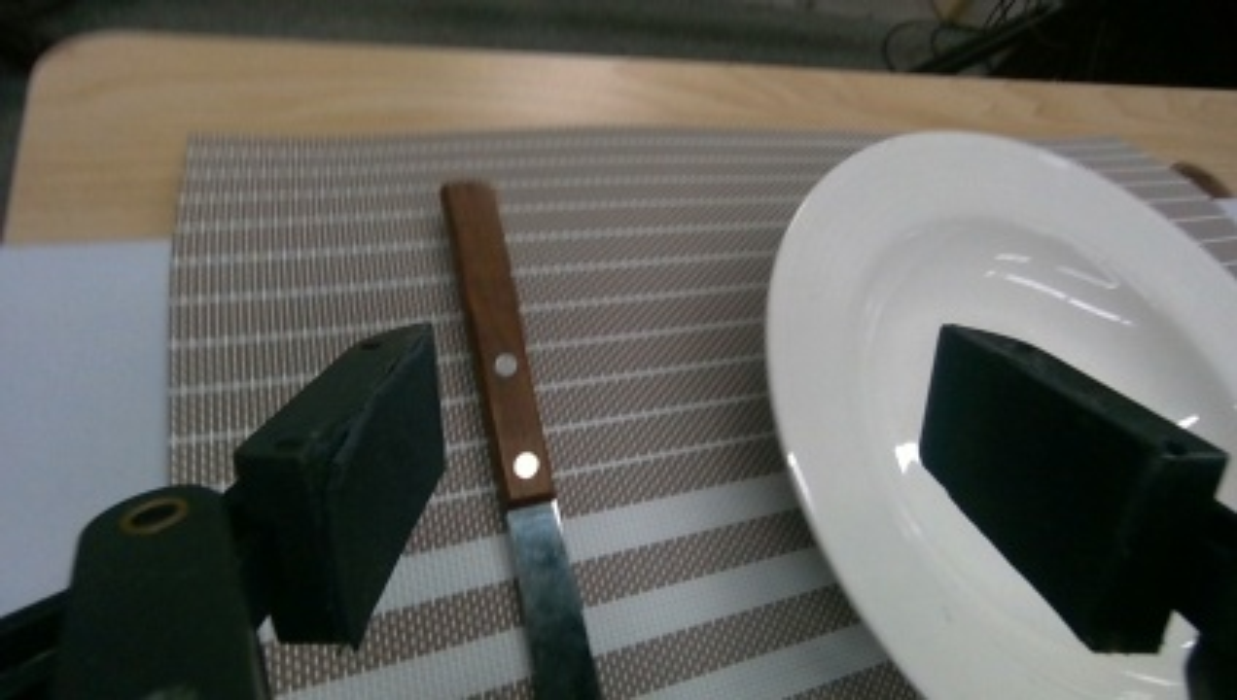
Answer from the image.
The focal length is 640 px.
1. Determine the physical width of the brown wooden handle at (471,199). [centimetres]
It's about 1.4 cm across.
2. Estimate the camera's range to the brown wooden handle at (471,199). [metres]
It's 0.190 m away.
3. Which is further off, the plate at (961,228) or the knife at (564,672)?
The plate, I'd say.
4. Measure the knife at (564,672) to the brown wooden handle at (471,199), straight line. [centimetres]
My estimate is 13.2 cm.
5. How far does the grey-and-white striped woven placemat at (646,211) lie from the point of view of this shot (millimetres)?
The depth is 226 mm.
